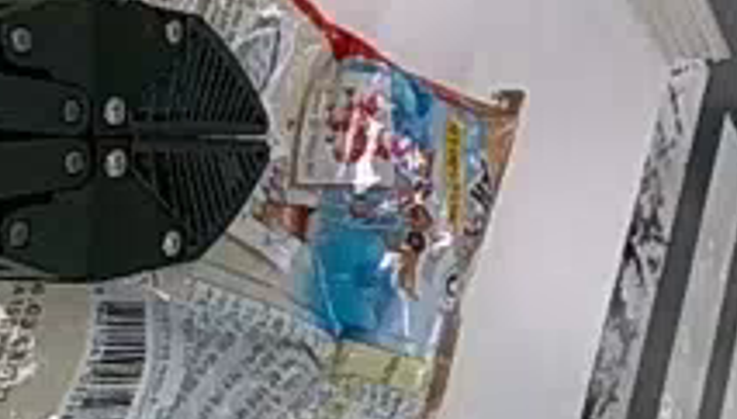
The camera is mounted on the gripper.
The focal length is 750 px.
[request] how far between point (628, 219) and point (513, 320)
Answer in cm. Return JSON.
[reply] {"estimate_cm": 15.1}
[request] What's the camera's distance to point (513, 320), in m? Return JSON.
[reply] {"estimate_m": 0.414}
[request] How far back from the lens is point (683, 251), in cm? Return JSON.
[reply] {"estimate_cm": 280.6}
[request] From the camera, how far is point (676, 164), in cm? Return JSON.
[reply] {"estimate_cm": 265.8}
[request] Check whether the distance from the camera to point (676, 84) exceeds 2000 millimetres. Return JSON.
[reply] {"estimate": true}
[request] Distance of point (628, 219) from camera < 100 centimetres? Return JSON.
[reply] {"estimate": true}
